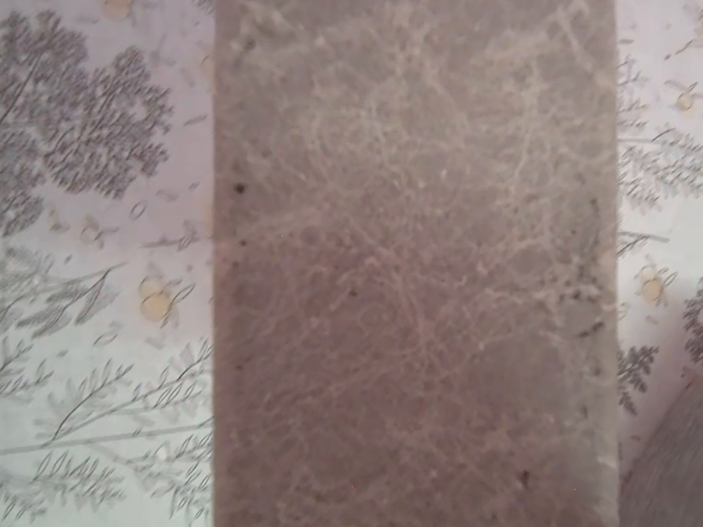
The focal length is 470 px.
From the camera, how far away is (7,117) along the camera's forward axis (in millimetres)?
216

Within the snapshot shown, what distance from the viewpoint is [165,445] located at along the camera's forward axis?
0.673 feet

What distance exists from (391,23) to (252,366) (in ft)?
0.170

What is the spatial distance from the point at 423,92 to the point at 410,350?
37 mm

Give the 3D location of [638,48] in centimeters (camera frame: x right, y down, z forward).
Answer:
(14.6, -10.2, 21.8)

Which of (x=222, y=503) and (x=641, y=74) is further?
(x=641, y=74)

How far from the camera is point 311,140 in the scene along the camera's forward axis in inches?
2.81

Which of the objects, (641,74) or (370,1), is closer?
(370,1)

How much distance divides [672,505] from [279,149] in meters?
0.202

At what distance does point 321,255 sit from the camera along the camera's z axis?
71 mm

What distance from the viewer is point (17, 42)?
21.8 cm

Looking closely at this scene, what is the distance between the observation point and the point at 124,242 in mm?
212

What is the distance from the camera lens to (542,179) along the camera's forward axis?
0.230 feet

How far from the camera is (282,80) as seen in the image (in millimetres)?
72

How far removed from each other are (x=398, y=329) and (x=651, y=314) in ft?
0.652

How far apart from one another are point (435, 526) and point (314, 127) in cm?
5.9

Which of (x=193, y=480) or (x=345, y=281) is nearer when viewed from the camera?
(x=345, y=281)

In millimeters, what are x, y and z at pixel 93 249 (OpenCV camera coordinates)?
(-101, -5, 211)

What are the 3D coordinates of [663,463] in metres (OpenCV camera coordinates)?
(0.137, 0.083, 0.181)

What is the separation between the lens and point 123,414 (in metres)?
0.206

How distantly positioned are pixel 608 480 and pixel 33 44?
0.826 ft
